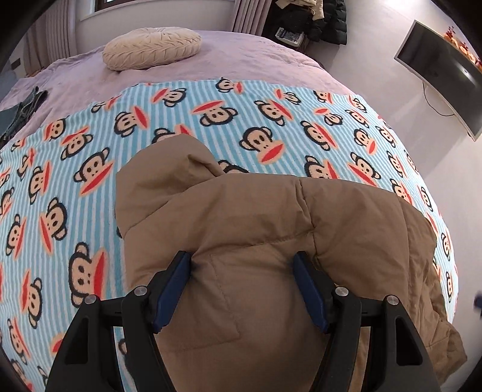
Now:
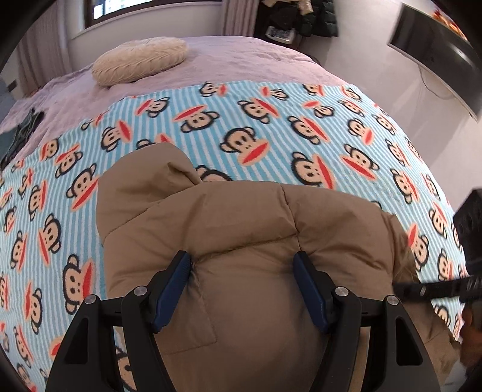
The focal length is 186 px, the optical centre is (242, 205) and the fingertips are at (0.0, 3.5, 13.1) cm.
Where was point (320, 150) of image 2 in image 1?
[330, 156]
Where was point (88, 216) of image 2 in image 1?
[100, 203]
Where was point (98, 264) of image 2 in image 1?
[113, 255]
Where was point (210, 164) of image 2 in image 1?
[232, 159]
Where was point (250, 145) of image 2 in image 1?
[267, 145]
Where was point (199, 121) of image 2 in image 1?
[218, 116]
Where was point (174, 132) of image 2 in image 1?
[193, 124]
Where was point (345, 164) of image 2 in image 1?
[351, 171]
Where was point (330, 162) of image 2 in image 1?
[338, 168]
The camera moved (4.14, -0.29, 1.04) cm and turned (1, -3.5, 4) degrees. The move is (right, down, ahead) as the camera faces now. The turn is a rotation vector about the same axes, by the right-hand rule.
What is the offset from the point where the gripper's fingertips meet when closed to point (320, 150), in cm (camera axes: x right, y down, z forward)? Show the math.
In image 1: (330, 156)
Lens distortion: too large to triangulate
Depth by eye: about 29.9 cm
Right of the camera: about 13.9 cm
Down from the camera: about -9.8 cm
From the fingertips = (right, down, depth) - fingertips = (13.9, -9.8, 29.9) - (0.0, 3.5, 13.1) = (13.9, -13.3, 16.8) cm
Would the fingertips close on that exact spot? no
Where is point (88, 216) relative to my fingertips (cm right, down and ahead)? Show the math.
In image 1: (100, 203)
Lens distortion: too large to triangulate
Depth by eye: about 19.6 cm
Right of the camera: about -21.8 cm
Down from the camera: about 1.6 cm
From the fingertips = (right, down, depth) - fingertips = (-21.8, 1.6, 19.6) - (0.0, 3.5, 13.1) = (-21.8, -1.9, 6.5) cm
Would the fingertips close on that exact spot? no
